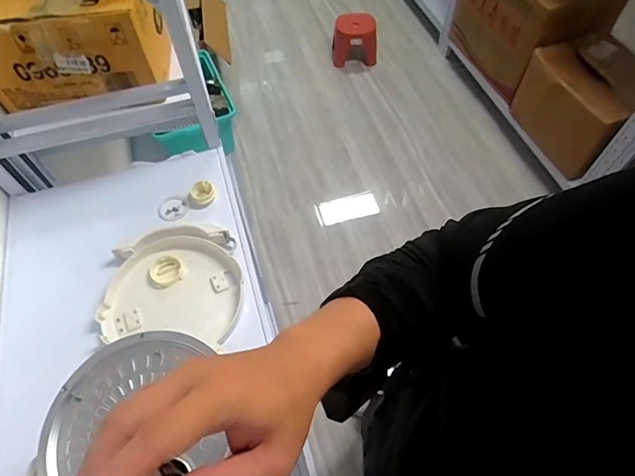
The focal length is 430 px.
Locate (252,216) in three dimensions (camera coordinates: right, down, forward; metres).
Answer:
(-0.287, -0.097, 1.895)

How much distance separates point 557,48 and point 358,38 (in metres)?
1.095

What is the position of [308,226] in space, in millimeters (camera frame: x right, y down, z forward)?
(-38, -52, 1892)

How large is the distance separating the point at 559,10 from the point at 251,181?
140.6 cm

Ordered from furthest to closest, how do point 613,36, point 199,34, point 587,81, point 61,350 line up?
point 199,34
point 613,36
point 587,81
point 61,350

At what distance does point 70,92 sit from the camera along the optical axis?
0.878 meters

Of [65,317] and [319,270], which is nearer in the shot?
[65,317]

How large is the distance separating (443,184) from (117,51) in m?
1.587

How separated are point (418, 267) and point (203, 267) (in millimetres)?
429

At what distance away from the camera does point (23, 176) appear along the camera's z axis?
83.4 cm

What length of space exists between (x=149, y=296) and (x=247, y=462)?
50.2cm

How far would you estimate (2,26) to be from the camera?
75.0 centimetres

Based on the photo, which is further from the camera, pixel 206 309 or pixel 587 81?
pixel 587 81

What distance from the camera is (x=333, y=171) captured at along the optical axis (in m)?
2.138

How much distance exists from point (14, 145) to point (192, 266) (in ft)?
1.292

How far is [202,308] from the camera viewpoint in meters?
0.675

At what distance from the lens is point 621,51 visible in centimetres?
165.2

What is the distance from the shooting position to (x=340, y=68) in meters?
2.663

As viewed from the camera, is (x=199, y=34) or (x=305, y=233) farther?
(x=199, y=34)

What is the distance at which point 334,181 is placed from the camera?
2.137 meters

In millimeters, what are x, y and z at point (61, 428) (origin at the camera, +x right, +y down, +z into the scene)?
(-246, 183, 413)

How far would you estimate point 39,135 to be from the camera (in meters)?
0.769

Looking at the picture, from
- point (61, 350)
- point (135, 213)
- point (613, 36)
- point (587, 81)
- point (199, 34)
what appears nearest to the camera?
point (61, 350)
